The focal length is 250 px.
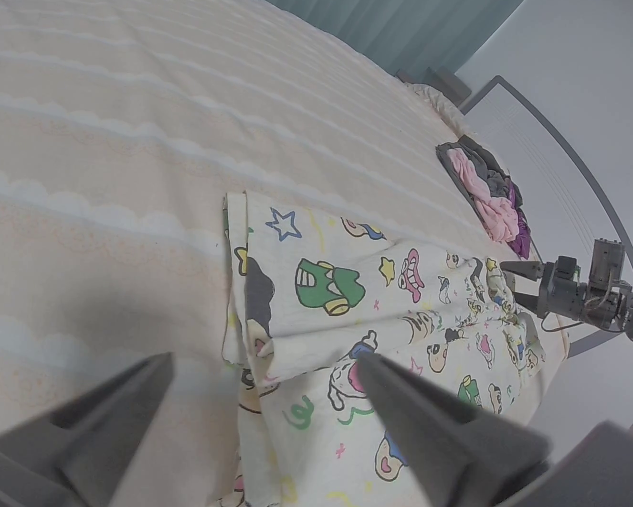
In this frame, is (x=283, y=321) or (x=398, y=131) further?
(x=398, y=131)

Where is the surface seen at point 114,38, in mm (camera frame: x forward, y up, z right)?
(162, 254, -223)

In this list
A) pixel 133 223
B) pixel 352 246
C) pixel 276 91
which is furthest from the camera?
pixel 276 91

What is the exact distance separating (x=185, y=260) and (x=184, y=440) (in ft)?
0.301

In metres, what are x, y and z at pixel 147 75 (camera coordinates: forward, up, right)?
(0.167, 0.174, -0.157)

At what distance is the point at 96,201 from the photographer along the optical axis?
0.338 feet

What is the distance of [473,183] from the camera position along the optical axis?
57.3 centimetres

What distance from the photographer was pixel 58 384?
2.41 inches

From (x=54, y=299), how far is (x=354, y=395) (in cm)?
16.0

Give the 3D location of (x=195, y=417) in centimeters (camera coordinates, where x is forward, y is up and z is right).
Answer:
(9.3, -7.7, -5.1)

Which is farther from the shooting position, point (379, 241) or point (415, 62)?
point (415, 62)

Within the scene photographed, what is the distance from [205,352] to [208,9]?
0.648m

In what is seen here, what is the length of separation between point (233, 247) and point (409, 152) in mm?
452

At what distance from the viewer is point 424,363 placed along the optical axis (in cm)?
18.4

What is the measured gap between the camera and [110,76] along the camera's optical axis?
140 mm

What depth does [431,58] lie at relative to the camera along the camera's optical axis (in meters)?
1.379

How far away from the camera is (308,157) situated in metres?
0.245

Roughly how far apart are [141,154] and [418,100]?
52.23 inches

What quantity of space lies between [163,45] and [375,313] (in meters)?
0.372

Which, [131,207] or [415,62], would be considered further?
[415,62]

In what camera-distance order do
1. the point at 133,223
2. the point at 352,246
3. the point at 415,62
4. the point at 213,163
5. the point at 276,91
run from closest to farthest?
the point at 133,223
the point at 213,163
the point at 352,246
the point at 276,91
the point at 415,62

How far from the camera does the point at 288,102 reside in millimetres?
286

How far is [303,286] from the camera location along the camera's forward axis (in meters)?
0.145
